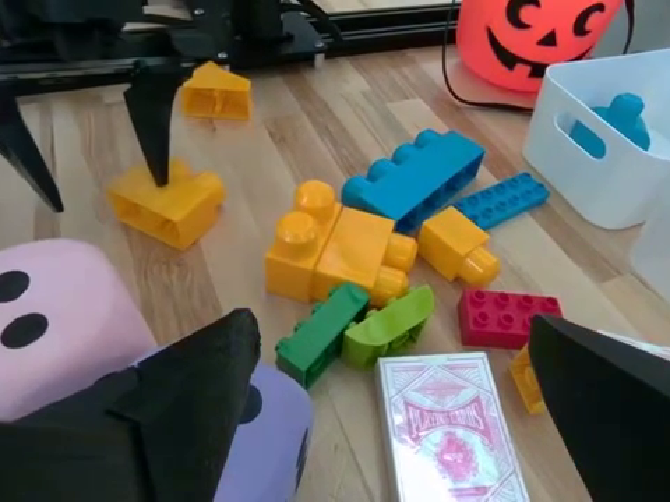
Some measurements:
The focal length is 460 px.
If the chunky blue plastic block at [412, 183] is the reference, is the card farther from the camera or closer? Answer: closer
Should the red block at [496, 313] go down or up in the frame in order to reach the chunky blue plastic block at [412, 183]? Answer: up
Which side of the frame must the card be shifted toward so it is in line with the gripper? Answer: left
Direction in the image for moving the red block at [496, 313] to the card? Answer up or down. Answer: down
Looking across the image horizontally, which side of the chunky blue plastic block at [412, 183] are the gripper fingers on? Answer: left
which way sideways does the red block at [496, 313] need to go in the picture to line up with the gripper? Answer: left
